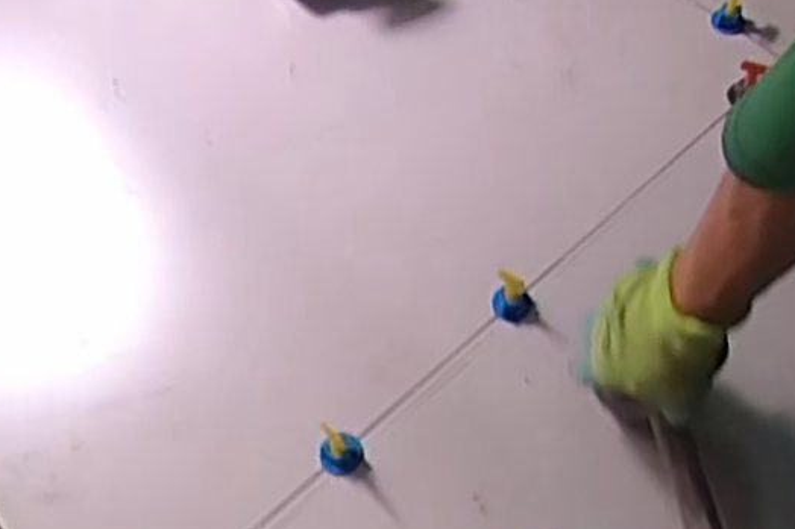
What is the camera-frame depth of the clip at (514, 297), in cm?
84.1
